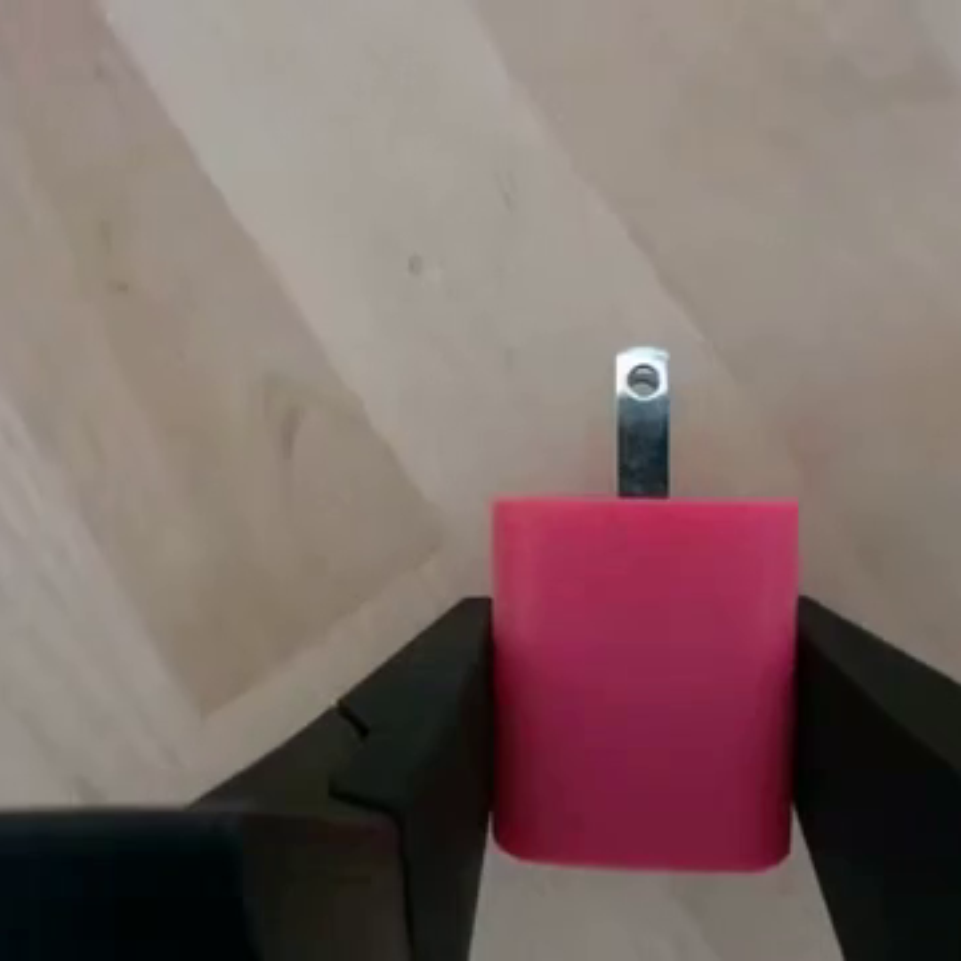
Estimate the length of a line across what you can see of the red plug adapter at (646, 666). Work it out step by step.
Physical size ~ 5.7 cm
Edges: (646, 348), (646, 866)
Apparent size = 866 - 348 = 518 px
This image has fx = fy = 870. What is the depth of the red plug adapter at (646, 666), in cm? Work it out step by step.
Depth = focal length * physical size / apparent size = 870 * 5.7 / 518 = 9.6 cm
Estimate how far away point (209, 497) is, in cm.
13.5
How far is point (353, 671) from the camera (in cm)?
13.1
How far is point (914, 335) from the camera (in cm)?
11.9
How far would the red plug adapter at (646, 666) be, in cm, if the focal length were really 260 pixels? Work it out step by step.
Depth = focal length * physical size / apparent size = 260 * 5.7 / 518 = 2.9 cm
